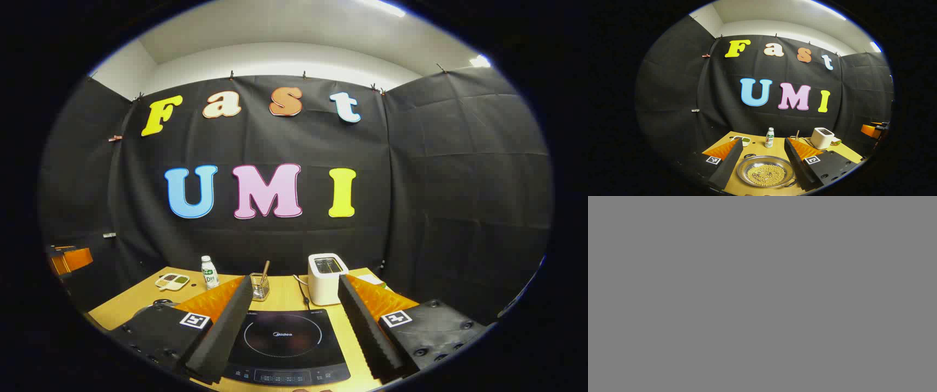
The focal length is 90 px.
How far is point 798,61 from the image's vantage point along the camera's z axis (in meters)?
0.89

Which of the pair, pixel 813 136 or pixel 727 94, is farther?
pixel 727 94

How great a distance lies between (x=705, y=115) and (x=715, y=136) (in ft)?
1.02

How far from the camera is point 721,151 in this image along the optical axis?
95mm

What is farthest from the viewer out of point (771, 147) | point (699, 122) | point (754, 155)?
point (699, 122)

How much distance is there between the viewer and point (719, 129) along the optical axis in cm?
84.8

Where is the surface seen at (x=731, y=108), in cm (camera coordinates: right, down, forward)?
(-32.7, 11.3, 86.9)

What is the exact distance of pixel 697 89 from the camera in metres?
0.82

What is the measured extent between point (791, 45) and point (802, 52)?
0.18 m

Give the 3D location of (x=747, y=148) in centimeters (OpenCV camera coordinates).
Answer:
(-11.7, 43.7, 58.2)

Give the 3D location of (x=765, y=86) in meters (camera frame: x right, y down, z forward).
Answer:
(0.035, -0.144, 0.890)

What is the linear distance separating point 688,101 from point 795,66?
1.25 m

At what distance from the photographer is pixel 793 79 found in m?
0.89

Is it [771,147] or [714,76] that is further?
[714,76]

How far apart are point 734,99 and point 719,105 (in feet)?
0.65

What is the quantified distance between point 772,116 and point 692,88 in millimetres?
951

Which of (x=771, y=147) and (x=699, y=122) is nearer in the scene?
(x=771, y=147)

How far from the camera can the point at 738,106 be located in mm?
876

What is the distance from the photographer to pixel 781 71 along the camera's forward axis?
89.8cm

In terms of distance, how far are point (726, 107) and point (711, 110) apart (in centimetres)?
19.2

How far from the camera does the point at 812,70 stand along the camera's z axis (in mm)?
873

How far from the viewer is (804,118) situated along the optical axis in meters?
0.88

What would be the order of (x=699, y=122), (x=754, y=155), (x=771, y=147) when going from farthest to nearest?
(x=699, y=122), (x=771, y=147), (x=754, y=155)
